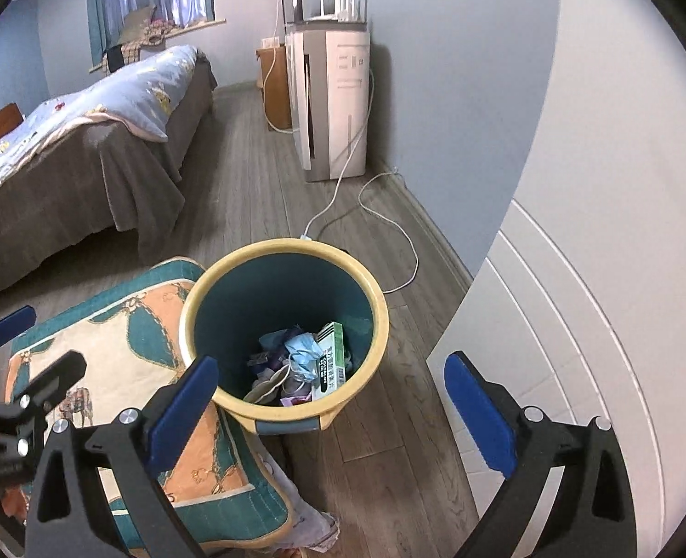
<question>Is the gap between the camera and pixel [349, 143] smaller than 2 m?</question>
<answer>Yep</answer>
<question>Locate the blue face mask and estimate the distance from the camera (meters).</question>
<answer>[305, 346], 0.45 m</answer>
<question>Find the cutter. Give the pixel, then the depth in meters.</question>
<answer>This photo doesn't show any cutter.</answer>
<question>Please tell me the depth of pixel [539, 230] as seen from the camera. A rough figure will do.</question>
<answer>Approximately 0.22 m</answer>
